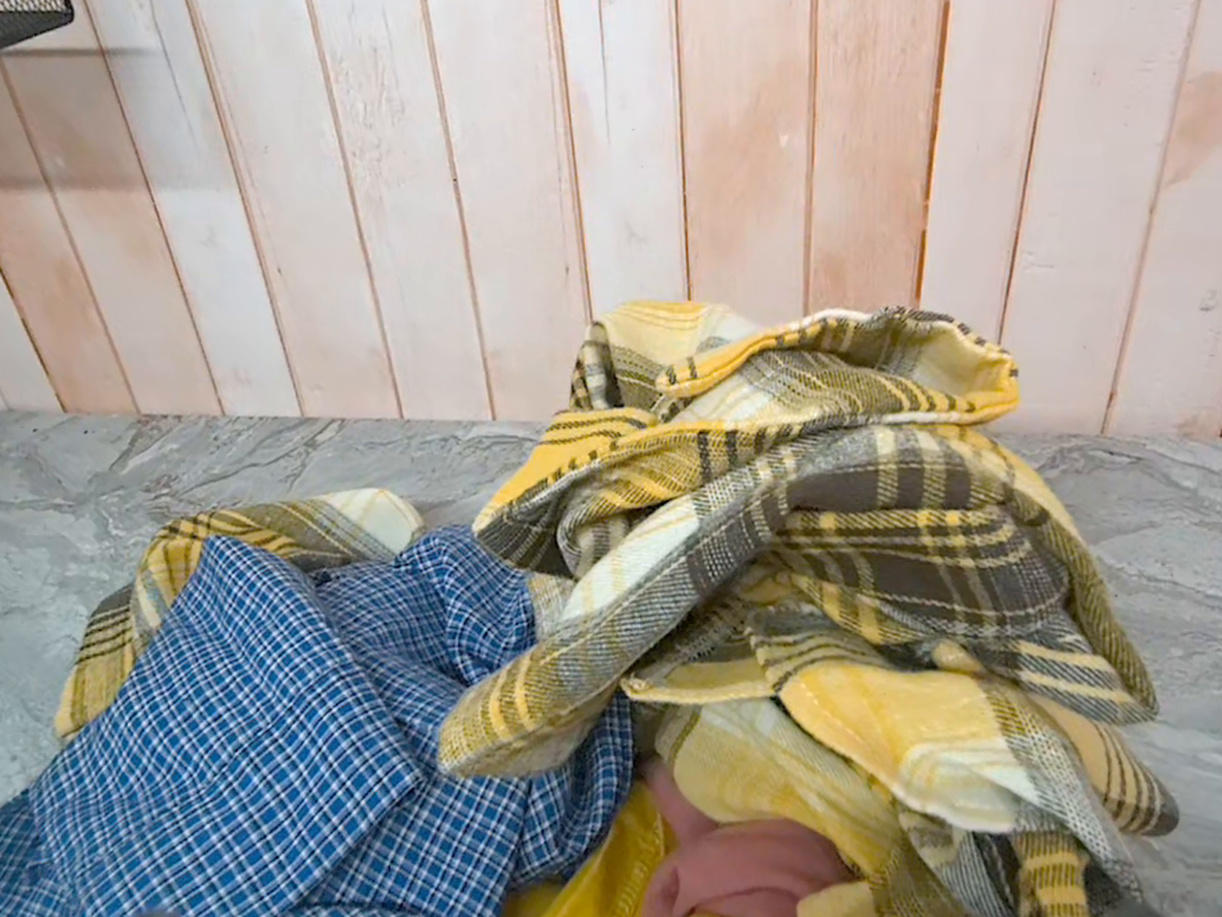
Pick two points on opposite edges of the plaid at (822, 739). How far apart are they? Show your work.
Physical size ≈ 22.3 cm
Endpoints: (467, 694), (1157, 783)
Size in pixels = sqrt((1157 - 467)^2 + (783 - 694)^2) = 696 px
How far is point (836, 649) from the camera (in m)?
0.244
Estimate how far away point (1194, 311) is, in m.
0.531
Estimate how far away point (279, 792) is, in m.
0.297
